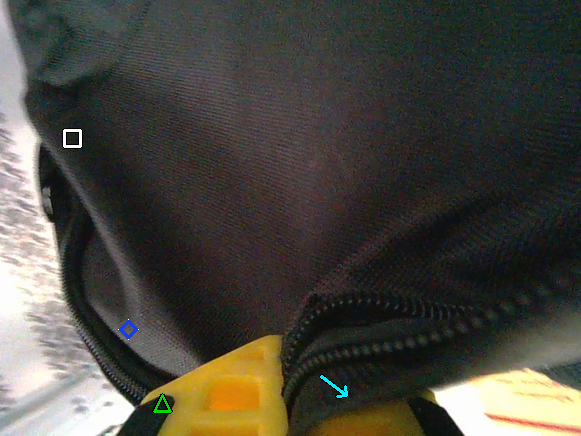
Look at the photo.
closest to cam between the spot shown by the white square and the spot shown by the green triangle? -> the spot shown by the green triangle
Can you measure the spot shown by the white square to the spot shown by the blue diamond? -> about 100 millimetres
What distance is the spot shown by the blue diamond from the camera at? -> about 173 millimetres
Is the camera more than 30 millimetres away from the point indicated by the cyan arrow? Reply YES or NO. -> YES
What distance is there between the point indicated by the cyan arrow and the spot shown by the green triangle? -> about 32 millimetres
